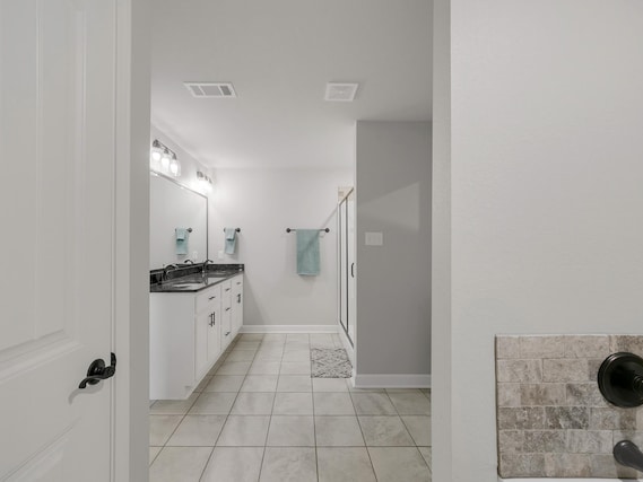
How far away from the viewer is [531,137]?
82cm

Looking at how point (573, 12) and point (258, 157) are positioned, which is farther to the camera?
point (258, 157)

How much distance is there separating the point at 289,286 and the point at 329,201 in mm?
1413

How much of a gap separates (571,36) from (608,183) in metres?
0.37

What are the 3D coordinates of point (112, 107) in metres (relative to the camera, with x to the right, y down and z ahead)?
(-0.59, -0.37, 0.97)

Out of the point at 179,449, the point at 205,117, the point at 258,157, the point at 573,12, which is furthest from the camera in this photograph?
the point at 258,157

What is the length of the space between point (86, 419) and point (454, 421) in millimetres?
914

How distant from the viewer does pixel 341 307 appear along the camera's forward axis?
188 inches

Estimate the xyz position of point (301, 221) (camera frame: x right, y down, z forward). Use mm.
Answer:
(-308, -290, 5199)

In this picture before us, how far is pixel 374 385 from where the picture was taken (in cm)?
316

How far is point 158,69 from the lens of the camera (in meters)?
2.30

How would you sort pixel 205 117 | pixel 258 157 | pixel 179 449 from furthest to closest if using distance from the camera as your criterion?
pixel 258 157 > pixel 205 117 > pixel 179 449

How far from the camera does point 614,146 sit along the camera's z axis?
0.82m

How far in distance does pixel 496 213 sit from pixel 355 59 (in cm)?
176

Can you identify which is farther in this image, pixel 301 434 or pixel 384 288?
pixel 384 288

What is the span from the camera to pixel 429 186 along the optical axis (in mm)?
3272

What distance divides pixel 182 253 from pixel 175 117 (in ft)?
5.10

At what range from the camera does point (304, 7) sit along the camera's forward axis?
1.72 meters

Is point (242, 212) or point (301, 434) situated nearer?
point (301, 434)

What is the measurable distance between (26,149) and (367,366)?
3015 millimetres

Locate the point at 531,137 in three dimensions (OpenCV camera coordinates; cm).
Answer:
(51, -25, 82)

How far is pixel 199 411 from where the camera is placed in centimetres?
263

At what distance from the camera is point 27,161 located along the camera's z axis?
0.69m
